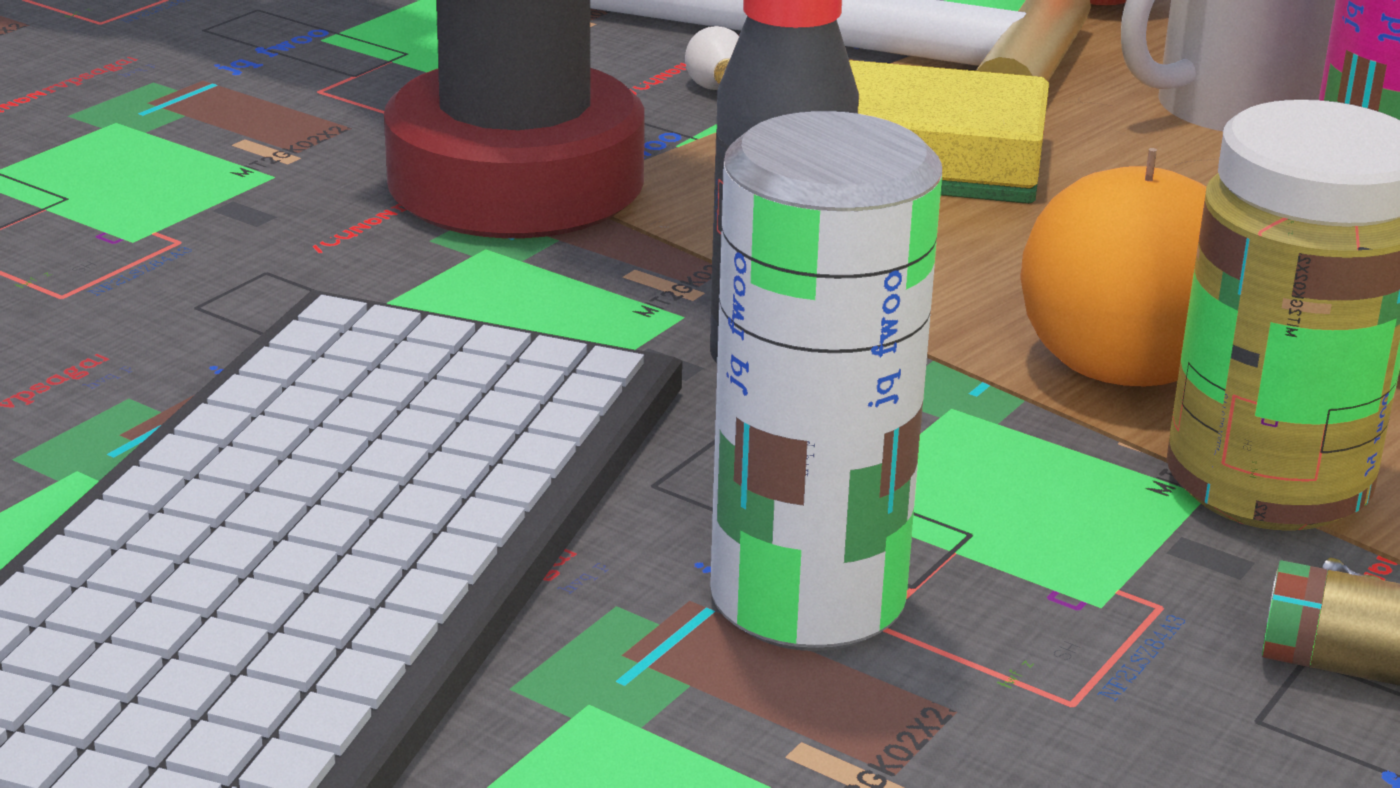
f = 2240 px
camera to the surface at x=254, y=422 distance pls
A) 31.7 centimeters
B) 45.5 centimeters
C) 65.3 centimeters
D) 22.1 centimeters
C) 65.3 centimeters
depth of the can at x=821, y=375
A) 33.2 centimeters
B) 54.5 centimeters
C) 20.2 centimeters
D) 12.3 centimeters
B) 54.5 centimeters
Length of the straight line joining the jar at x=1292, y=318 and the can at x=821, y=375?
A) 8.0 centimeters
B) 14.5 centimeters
B) 14.5 centimeters
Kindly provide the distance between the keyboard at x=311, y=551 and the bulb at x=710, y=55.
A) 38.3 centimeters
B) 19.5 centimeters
A) 38.3 centimeters
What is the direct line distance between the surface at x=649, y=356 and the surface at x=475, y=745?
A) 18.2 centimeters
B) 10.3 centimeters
A) 18.2 centimeters
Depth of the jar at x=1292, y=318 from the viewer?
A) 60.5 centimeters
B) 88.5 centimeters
A) 60.5 centimeters
